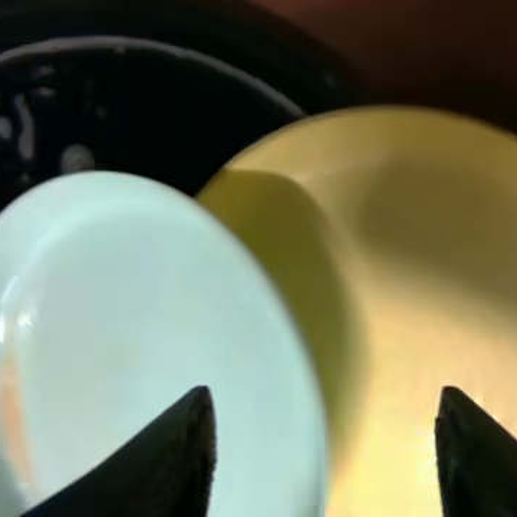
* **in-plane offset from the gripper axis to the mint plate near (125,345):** 3.3 in left and 1.8 in down.
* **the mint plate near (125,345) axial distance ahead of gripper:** 3.6 in.
